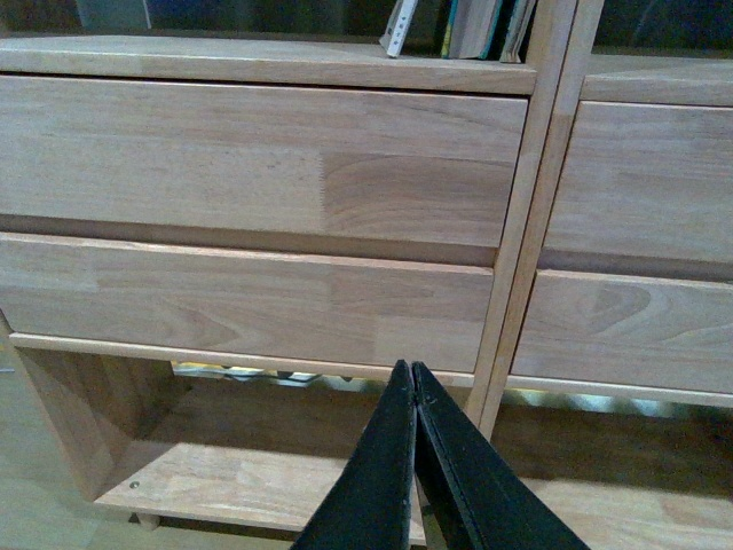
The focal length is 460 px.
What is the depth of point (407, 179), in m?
0.388
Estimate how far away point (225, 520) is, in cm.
71.4
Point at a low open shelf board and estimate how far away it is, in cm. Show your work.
Pixel: (230, 482)
Edges: (217, 521), (224, 447)
Apparent span = √((224 − 217)² + (521 − 447)²) = 74 px
True span ≈ 12.9 cm
Distance = focal length × true span / apparent span = 460 × 12.9 / 74 = 80.2 cm
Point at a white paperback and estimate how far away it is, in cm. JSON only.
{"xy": [400, 28], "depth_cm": 36.5}
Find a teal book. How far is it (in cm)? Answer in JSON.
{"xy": [480, 28], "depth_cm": 37.3}
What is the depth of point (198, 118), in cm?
37.8
